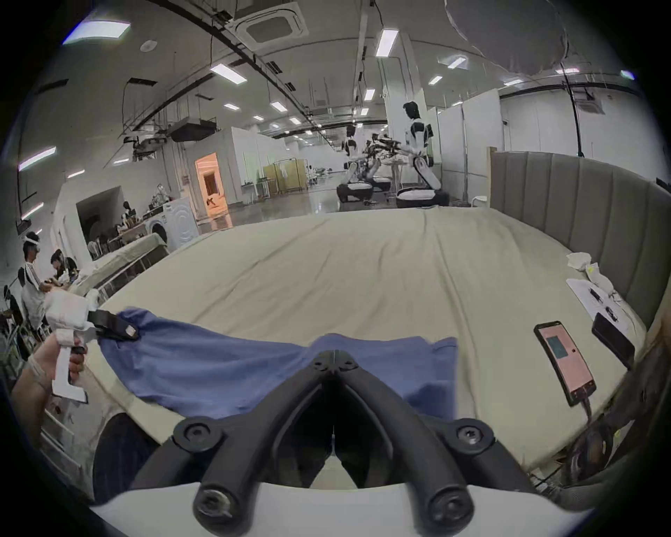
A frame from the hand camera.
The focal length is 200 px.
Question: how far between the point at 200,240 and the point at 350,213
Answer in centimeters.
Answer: 96.7 cm or so.

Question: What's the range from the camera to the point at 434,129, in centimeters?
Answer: Estimated at 309.7 cm.

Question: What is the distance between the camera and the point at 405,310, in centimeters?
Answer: It's 33.3 cm away.

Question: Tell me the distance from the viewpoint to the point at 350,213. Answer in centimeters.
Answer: Looks like 104.7 cm.

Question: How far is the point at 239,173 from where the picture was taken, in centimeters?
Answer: Maybe 594.8 cm.

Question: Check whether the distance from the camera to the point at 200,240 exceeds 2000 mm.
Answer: No.

